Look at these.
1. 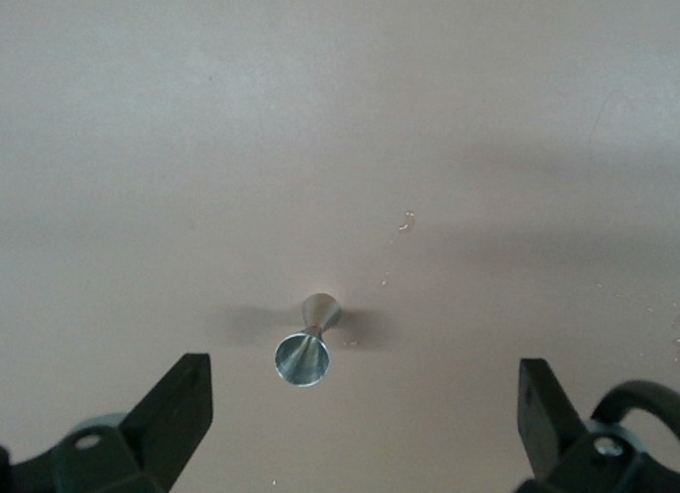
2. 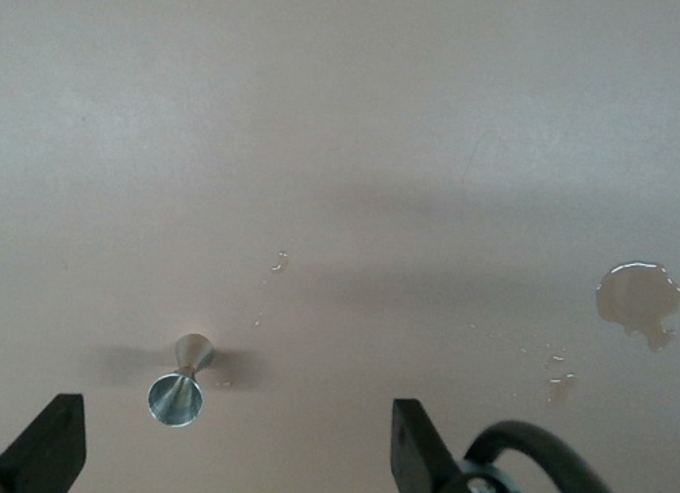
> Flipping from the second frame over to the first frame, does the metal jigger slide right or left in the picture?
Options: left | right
right
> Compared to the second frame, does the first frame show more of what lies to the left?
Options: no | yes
yes
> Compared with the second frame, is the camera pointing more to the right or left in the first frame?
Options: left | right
left
